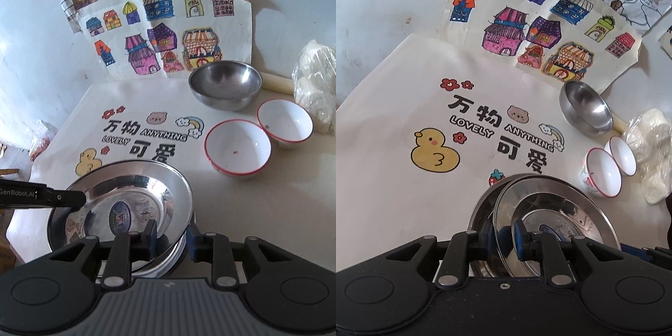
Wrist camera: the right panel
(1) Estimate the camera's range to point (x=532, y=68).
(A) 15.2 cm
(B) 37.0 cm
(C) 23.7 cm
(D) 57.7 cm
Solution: (B)
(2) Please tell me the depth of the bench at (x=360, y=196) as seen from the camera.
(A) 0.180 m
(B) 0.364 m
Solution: (A)
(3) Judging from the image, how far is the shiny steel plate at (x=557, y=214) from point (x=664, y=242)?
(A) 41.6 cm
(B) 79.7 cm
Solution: (A)
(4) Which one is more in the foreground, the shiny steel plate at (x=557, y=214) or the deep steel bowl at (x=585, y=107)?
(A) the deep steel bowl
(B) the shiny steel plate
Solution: (B)
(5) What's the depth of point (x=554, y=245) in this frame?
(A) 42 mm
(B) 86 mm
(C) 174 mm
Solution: (B)
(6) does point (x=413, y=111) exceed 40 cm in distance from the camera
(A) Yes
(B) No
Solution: (B)
